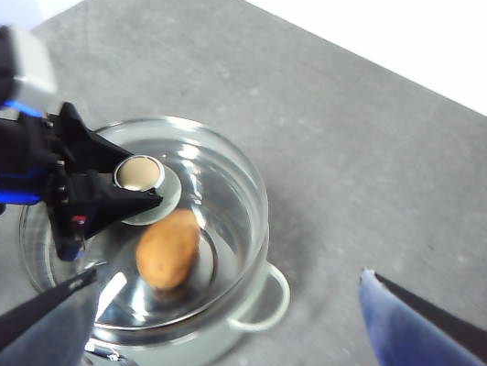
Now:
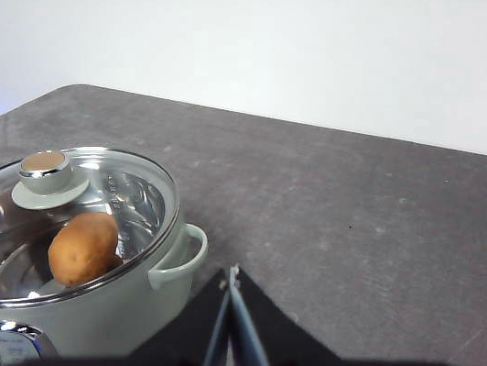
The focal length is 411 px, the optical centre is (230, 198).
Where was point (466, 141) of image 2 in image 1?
out of view
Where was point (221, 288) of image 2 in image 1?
on the gripper
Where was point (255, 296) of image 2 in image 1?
on the gripper
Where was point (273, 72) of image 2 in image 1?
[396, 14]
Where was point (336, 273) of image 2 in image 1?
hidden
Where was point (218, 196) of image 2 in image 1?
[300, 174]
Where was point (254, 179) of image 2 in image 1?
[342, 157]
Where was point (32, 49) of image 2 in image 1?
out of view
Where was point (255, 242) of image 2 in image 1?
[329, 245]
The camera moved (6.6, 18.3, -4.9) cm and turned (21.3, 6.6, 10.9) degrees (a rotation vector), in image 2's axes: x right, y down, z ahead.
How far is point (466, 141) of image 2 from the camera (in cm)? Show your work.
Match in image 1: out of view, so can't triangulate
Depth by eye ≈ 72.7 cm
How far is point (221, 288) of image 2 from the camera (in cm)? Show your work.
Match in image 1: it moves with the camera, so can't triangulate
Depth by eye ≈ 11.1 cm
